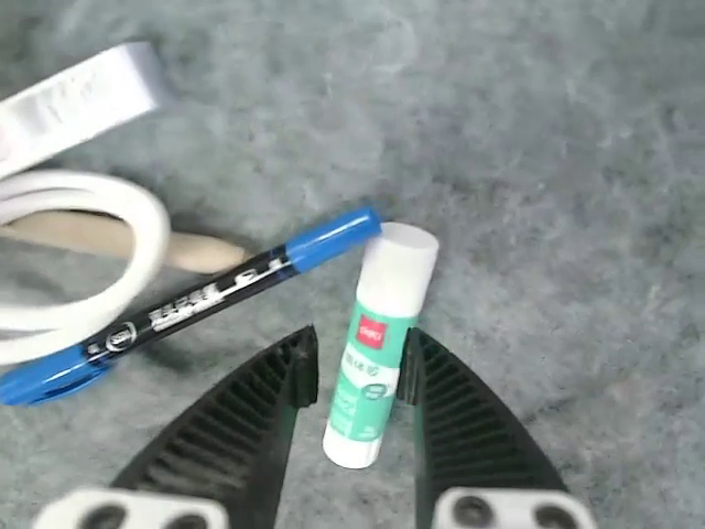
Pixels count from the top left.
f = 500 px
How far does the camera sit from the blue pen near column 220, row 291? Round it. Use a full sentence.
Looking through the camera, the blue pen near column 220, row 291 is about 15 cm away.
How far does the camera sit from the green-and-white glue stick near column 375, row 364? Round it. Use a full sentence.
Looking through the camera, the green-and-white glue stick near column 375, row 364 is about 15 cm away.
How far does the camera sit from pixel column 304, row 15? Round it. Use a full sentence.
Looking through the camera, pixel column 304, row 15 is about 13 cm away.
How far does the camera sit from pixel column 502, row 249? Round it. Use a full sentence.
Looking through the camera, pixel column 502, row 249 is about 15 cm away.
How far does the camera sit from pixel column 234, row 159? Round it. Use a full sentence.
Looking through the camera, pixel column 234, row 159 is about 14 cm away.
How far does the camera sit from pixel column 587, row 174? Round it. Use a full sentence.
Looking through the camera, pixel column 587, row 174 is about 14 cm away.
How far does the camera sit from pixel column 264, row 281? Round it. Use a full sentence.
The range from the camera to pixel column 264, row 281 is 15 cm.
